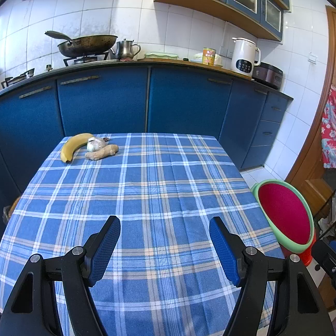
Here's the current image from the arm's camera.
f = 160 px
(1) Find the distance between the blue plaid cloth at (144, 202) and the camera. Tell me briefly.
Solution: Looking through the camera, the blue plaid cloth at (144, 202) is about 29.5 centimeters away.
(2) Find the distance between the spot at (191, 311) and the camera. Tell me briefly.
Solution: Looking through the camera, the spot at (191, 311) is about 14.5 centimeters away.
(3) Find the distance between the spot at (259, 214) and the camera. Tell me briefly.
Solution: Looking through the camera, the spot at (259, 214) is about 29.1 centimeters away.
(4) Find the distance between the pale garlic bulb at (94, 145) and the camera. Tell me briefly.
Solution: Looking through the camera, the pale garlic bulb at (94, 145) is about 39.8 centimeters away.
